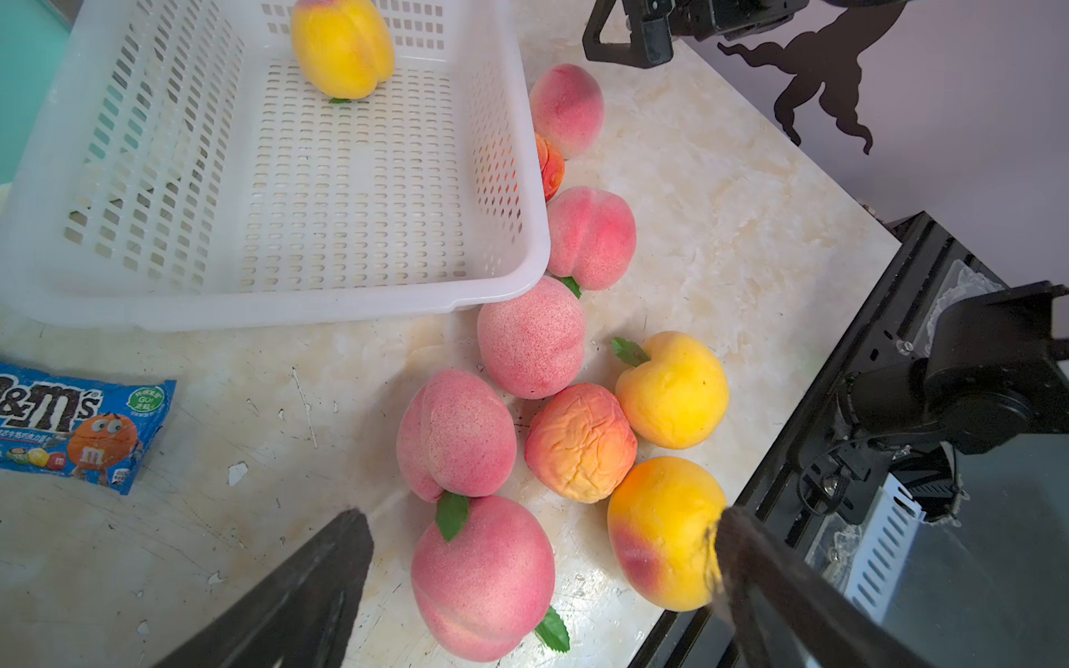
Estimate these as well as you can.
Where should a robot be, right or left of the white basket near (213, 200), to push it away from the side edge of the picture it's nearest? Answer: left
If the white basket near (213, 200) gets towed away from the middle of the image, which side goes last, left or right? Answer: right
